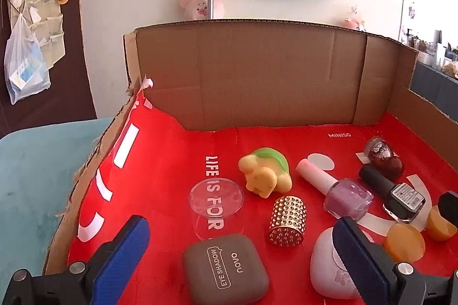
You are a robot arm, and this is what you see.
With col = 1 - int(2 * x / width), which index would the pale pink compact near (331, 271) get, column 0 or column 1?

Column 0.

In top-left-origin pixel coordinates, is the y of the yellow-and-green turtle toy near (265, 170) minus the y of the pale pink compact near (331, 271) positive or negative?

Negative.

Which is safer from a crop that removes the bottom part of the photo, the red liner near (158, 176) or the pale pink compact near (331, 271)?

The red liner.

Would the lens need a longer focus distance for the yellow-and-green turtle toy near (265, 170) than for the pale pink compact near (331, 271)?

Yes.

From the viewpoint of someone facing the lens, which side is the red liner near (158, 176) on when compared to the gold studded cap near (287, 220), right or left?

Right.

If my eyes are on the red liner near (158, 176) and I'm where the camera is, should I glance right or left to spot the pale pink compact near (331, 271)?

Right.

